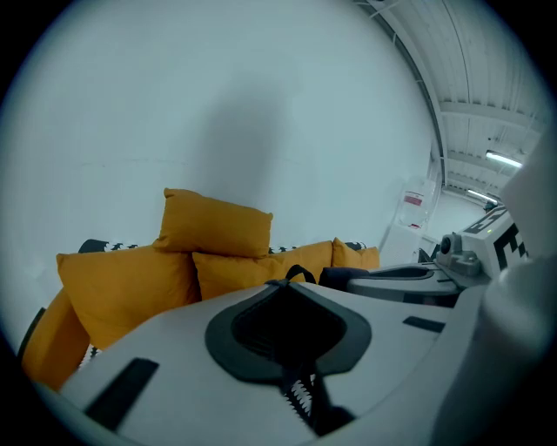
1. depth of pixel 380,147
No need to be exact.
0.68 meters.
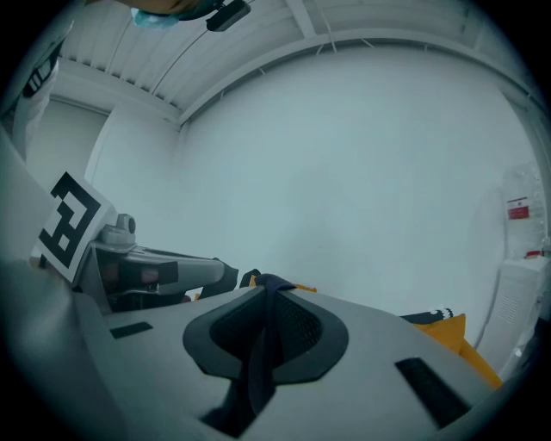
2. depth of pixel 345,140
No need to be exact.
0.60 meters.
